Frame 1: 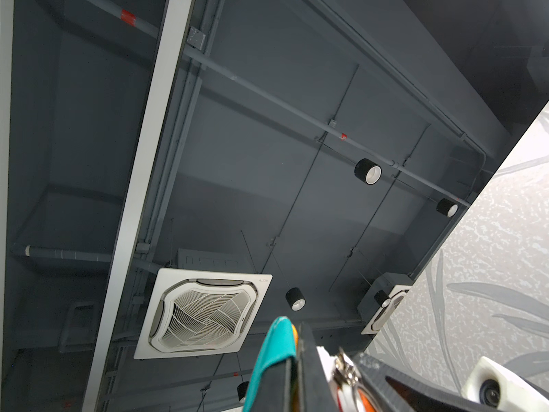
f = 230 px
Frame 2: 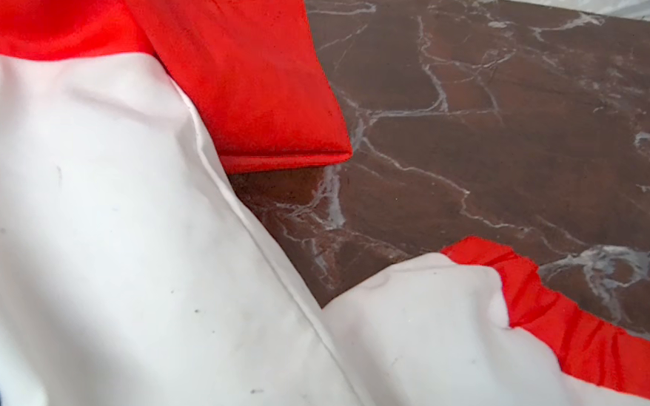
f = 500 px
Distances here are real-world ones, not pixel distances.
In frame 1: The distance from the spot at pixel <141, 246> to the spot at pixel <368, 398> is 2.2 metres.
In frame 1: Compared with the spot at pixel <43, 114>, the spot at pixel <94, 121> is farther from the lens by 0.3 metres.
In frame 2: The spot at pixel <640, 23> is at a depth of 0.4 metres.
